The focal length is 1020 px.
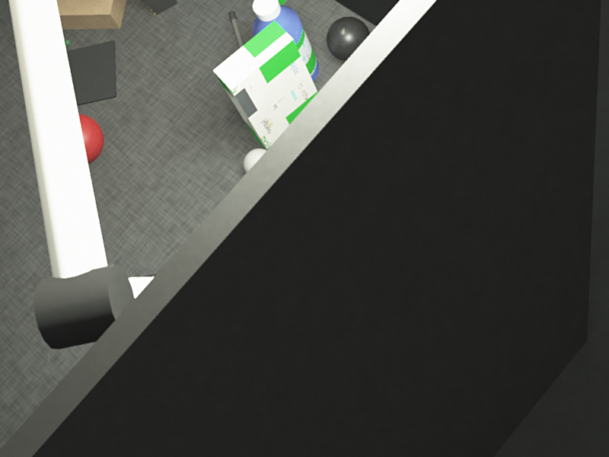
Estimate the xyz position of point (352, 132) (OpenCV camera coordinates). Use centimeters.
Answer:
(3.3, -6.6, 70.1)

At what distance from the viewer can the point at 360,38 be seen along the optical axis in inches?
50.44

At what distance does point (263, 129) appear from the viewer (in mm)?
1237

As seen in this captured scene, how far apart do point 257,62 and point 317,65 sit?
0.646 feet

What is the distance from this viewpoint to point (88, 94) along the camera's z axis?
4.604 ft

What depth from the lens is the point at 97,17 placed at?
4.644 ft

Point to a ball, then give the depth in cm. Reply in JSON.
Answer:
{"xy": [345, 36], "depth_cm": 127.8}

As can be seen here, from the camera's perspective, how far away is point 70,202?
863mm

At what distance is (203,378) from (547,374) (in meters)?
1.188

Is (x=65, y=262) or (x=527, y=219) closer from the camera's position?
(x=65, y=262)

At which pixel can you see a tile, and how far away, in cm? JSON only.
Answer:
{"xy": [93, 72], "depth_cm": 141.5}

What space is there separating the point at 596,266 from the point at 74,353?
1107 millimetres

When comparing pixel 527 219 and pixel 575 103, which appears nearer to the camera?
pixel 575 103

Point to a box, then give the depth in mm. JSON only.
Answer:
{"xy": [267, 83], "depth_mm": 1175}

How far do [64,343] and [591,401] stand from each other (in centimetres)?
129.7

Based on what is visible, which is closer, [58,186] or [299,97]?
[58,186]

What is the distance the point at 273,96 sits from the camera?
3.940 feet

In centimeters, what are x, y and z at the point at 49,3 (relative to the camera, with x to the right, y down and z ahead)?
(-24.7, -21.8, 99.2)

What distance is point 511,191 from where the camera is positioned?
1044 millimetres

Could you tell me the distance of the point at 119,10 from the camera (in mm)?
1433
